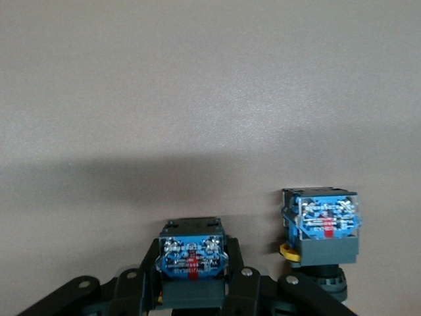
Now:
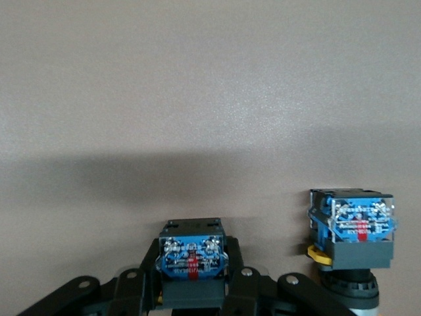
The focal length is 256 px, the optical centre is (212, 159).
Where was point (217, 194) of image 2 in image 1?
[192, 196]
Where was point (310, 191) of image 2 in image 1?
[282, 191]
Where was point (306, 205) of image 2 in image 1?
[279, 204]
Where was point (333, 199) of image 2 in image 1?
[300, 198]
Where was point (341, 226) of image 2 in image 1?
[308, 223]
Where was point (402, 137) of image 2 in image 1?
[370, 136]
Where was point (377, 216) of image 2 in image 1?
[343, 213]
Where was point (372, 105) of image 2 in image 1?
[340, 105]
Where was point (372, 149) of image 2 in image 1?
[341, 148]
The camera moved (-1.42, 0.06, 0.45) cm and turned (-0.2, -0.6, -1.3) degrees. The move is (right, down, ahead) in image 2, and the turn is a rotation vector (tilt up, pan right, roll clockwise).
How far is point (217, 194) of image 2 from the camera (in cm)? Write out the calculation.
Same point in image 1: (192, 196)
Lens distortion: small
Corrected for the turn = (192, 196) rotated by (0.2, 0.6, 1.3) degrees = (194, 195)
Disparity in x = 194 - 217 = -23 px
Pixels from centre = 194 - 212 = -18 px
Depth = (focal length * move right - pixels from centre * move ahead) / disparity = (256 * (-1.42) - (-18) * 0.45) / (-23) = (-363.52 - (-8.1)) / (-23) = -355.42 / (-23) = 15.5 cm
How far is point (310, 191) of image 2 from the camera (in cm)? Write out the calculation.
Same point in image 1: (282, 191)
Lens distortion: small
Corrected for the turn = (282, 191) rotated by (0.2, 0.6, 1.3) degrees = (284, 192)
Disparity in x = 284 - 310 = -26 px
Pixels from centre = 284 - 212 = 72 px
Depth = (focal length * move right - pixels from centre * move ahead) / disparity = (256 * (-1.42) - 72 * 0.45) / (-26) = (-363.52 - 32.4) / (-26) = -395.92 / (-26) = 15.2 cm
